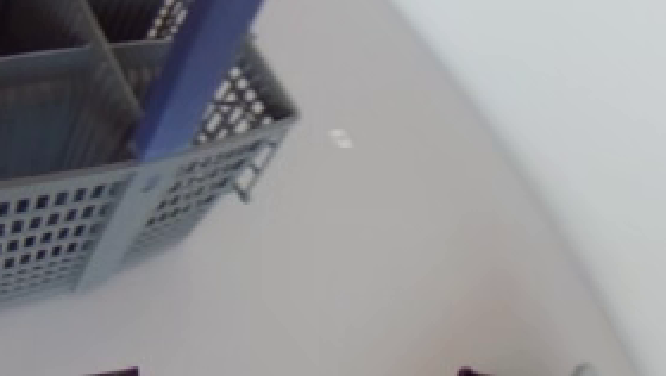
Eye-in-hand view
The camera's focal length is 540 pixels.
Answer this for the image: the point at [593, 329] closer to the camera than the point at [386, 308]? nope
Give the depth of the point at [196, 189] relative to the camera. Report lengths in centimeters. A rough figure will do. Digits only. 23
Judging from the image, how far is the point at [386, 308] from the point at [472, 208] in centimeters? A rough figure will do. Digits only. 19
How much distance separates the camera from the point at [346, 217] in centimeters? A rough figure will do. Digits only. 40
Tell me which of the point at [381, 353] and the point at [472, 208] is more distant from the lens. point at [472, 208]
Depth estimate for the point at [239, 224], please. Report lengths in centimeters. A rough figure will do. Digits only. 34
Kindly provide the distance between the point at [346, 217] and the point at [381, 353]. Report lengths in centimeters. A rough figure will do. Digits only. 10
